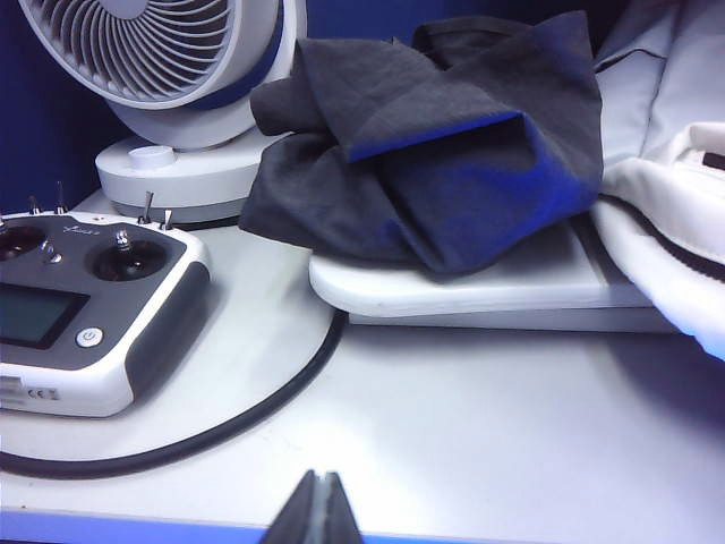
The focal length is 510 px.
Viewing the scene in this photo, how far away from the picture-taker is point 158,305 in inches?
12.18

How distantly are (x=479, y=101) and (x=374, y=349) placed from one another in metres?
0.17

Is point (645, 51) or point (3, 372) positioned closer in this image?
point (3, 372)

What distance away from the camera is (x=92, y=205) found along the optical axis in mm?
538

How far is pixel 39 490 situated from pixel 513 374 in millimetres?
261

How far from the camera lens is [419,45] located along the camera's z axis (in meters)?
0.40

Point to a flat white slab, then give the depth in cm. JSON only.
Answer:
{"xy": [476, 285], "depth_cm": 29.9}

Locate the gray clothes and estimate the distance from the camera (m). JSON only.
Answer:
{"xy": [436, 159], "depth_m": 0.279}

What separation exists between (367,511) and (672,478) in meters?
0.15

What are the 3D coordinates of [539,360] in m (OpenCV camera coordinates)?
(0.105, 0.055, 0.323)

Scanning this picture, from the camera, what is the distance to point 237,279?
41.3cm

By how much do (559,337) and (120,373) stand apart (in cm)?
26.6

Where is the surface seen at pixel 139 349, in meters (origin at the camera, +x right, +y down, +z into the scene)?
(-0.130, 0.043, 0.288)

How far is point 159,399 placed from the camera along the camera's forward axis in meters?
0.30

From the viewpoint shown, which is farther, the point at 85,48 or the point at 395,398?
the point at 85,48

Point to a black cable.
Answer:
(228,425)

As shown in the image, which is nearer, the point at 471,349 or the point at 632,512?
the point at 632,512

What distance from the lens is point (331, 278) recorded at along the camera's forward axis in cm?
30.6

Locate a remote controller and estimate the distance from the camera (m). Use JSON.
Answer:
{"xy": [85, 307], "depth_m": 0.302}

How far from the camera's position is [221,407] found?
0.974 feet

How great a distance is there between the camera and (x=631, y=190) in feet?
0.91
